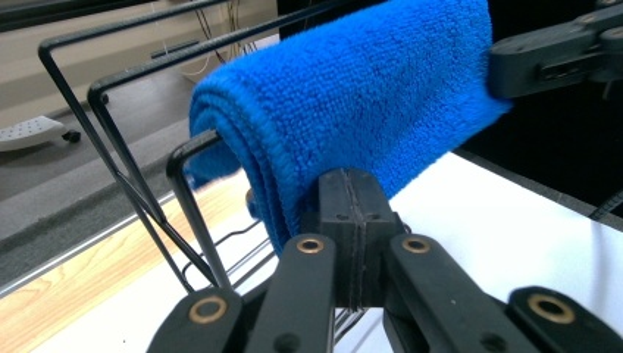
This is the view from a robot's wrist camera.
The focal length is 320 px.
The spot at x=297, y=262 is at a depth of 62 millimeters.
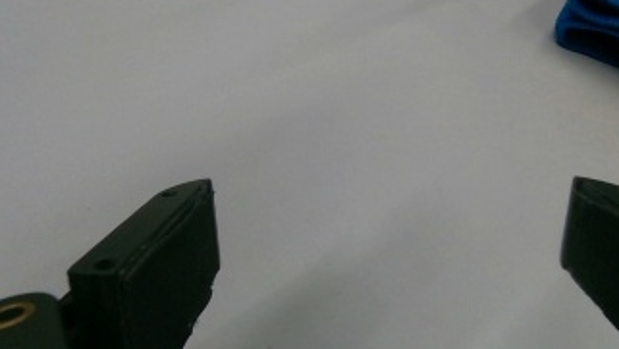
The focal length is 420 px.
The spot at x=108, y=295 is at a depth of 64 millimeters.
